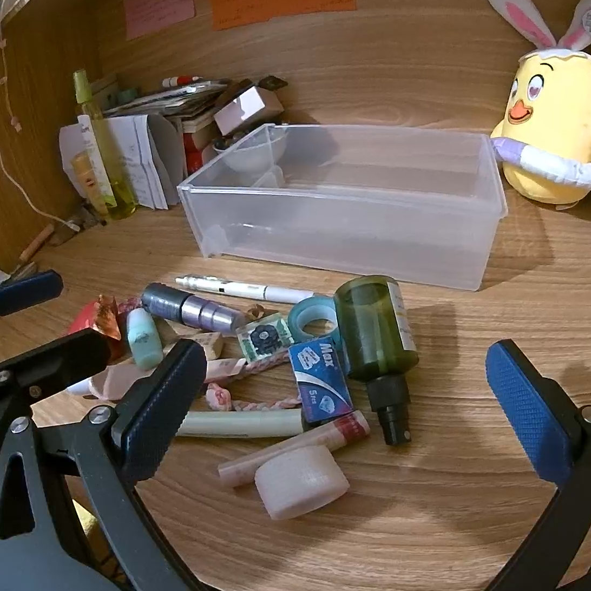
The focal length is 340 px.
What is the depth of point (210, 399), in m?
0.174
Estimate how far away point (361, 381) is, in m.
0.175
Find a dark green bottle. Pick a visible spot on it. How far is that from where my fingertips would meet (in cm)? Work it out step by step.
Where the fingertips would meet: at (346, 342), depth ≈ 12.9 cm
Dark green bottle: at (369, 304), depth ≈ 18.2 cm
Forward = object depth - fingertip depth = 18.2 - 12.9 = 5.3 cm
Right of the fingertips ≈ 1.3 cm
Down from the fingertips ≈ -0.7 cm
Distance = √(forward² + right² + down²) = √(5.3² + 1.3² + (-0.7)²) = 5.5 cm
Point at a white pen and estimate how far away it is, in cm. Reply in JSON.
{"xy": [243, 290], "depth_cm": 25.2}
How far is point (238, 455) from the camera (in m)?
0.155
